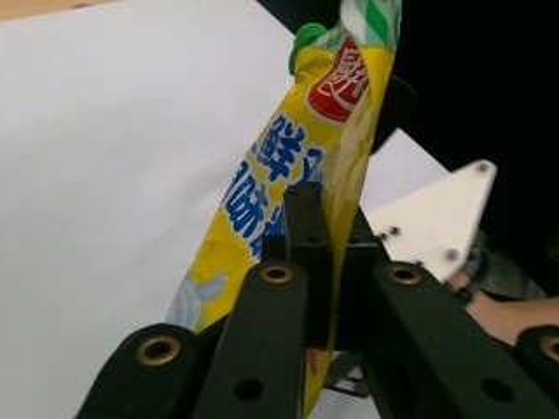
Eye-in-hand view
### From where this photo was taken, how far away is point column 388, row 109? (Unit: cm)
It's 29.8 centimetres away.

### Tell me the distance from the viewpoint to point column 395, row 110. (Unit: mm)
About 297 millimetres from the camera.

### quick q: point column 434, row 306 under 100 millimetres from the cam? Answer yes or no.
Yes.

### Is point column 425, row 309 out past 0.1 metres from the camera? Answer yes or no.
No.

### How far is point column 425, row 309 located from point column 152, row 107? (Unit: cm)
Close to 36.8 centimetres.

